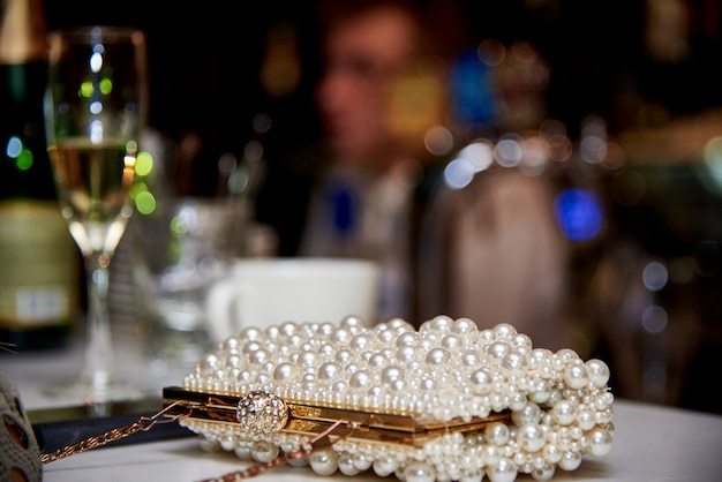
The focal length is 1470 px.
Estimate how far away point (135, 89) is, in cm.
86.8
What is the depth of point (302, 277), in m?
0.90
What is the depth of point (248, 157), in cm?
100.9
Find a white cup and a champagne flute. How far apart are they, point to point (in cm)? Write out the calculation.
White cup: at (291, 292), depth ≈ 89.5 cm
Champagne flute: at (97, 167), depth ≈ 85.8 cm
Gap in the image plane ≈ 13.4 cm
Depth gap = 89.5 - 85.8 = 3.7 cm
Straight-line distance = √(gap in the image plane² + depth gap²) = √(13.4² + 3.7²) = 13.9 cm
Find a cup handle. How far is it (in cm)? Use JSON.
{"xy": [223, 309], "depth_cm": 89.5}
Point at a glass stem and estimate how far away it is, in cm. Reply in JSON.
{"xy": [98, 322], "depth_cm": 88.3}
